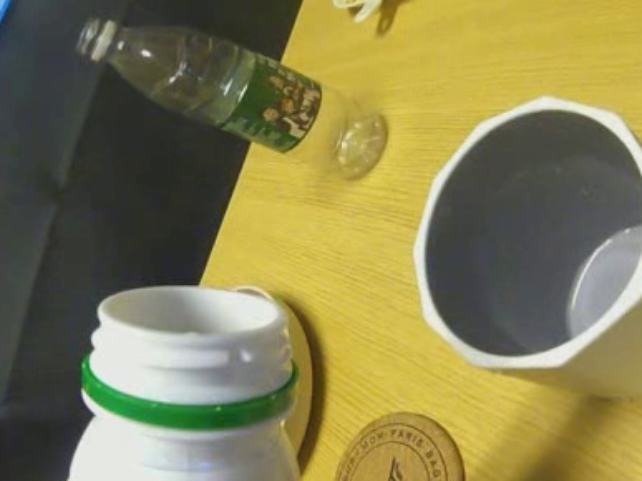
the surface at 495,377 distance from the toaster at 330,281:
Not in view.
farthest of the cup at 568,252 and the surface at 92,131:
The surface at 92,131.
